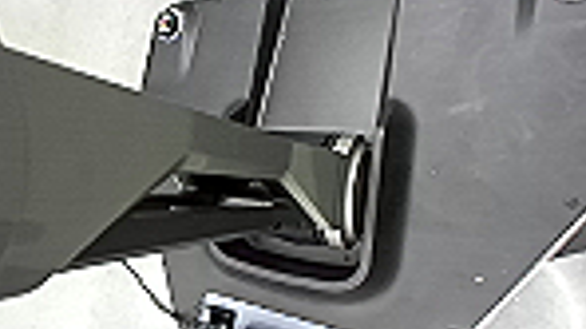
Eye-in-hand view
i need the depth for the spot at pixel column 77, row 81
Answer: 0.119 metres
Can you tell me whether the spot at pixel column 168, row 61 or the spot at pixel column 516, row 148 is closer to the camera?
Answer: the spot at pixel column 516, row 148
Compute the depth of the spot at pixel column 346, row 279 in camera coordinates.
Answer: 0.377 metres
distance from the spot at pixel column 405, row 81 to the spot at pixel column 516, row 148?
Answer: 0.136 metres
